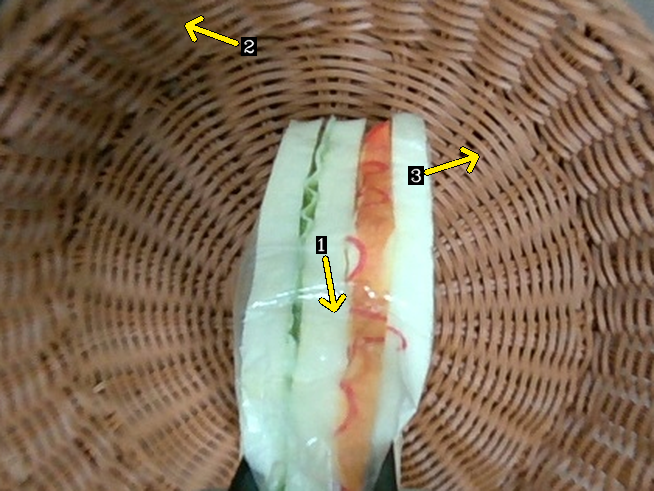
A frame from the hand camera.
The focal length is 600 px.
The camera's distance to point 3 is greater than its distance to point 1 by 3 in.
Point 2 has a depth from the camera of 9 in.
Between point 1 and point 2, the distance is 5 in.
